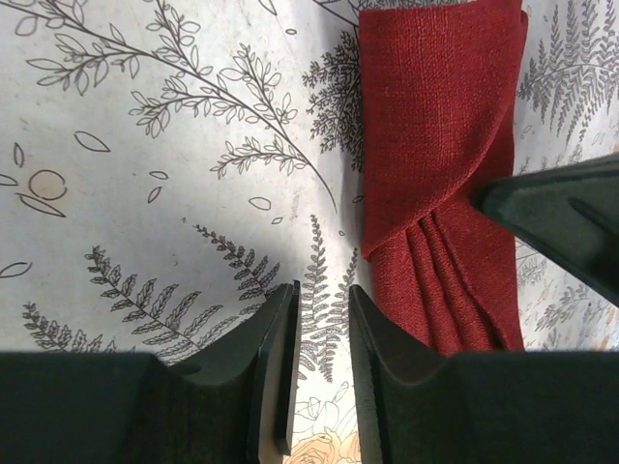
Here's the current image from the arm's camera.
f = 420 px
(1) Is the cloth @ (440,53) within 3.8cm of the gripper's line of approach?
Solution: No
(2) For this image, determine the depth of the cloth @ (440,53). Answer in cm.
Solution: 13.2cm
